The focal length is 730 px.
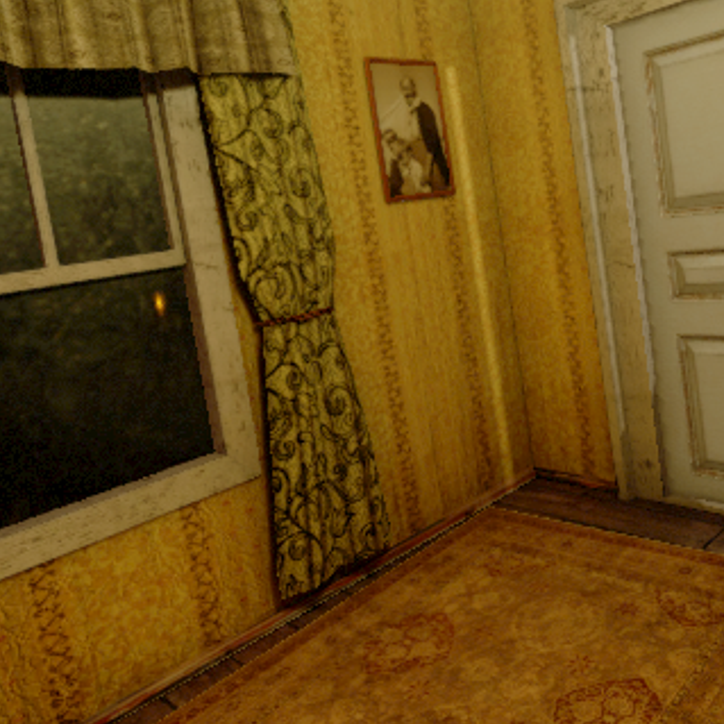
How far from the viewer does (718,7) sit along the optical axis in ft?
8.20

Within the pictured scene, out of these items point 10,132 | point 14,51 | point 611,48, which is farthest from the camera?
point 611,48

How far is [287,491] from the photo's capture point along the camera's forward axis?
2864mm

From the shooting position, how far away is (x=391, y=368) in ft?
10.7

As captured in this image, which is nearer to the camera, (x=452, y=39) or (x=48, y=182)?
(x=48, y=182)

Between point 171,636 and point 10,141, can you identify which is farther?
point 171,636

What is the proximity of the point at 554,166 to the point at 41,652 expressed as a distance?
105 inches

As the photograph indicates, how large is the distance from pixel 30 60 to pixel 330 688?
6.98 feet

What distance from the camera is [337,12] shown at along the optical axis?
2.97m

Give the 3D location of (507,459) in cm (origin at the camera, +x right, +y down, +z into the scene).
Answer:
(76, 49, 374)

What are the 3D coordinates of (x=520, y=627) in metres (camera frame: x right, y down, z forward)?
(0.57, 0.90, 2.59)

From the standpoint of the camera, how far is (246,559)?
9.53 feet

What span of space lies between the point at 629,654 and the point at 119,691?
5.39ft

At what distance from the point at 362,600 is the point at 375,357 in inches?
37.9

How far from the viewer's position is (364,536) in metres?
3.06

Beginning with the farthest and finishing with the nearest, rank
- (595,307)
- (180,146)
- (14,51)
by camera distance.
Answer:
1. (595,307)
2. (180,146)
3. (14,51)

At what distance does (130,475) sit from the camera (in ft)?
8.96

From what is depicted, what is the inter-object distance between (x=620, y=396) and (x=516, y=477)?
0.78 meters

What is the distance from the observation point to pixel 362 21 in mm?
3048

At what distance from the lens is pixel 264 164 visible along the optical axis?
8.86 feet

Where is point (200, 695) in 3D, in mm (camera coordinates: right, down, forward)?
(-491, 1067, 2672)

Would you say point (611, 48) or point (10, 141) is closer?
point (10, 141)

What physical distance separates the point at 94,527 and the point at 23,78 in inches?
56.7
